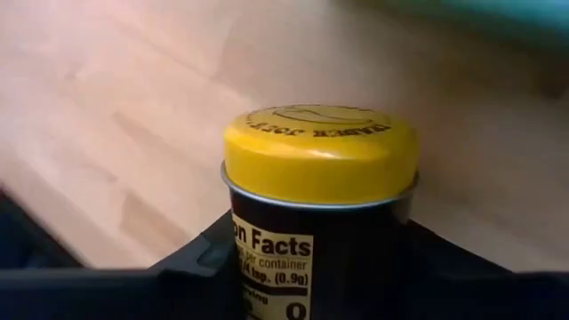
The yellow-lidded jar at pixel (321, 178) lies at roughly 5.8 cm from the camera.
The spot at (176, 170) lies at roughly 17.3 cm from the camera.
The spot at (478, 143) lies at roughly 10.6 cm from the camera.
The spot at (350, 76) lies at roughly 12.1 cm from the camera.
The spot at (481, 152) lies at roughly 10.6 cm from the camera.
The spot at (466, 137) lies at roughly 10.7 cm from the camera.
